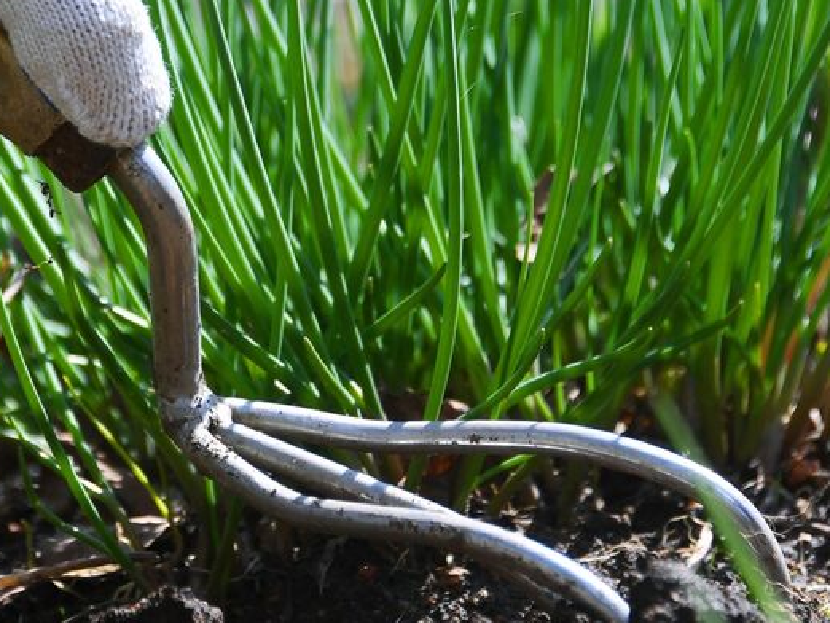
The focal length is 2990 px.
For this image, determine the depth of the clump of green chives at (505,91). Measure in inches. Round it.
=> ~27 in
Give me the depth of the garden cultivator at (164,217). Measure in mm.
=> ~609 mm
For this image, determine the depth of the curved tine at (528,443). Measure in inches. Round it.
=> ~25 in
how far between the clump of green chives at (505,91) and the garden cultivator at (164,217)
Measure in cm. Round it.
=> ~11 cm
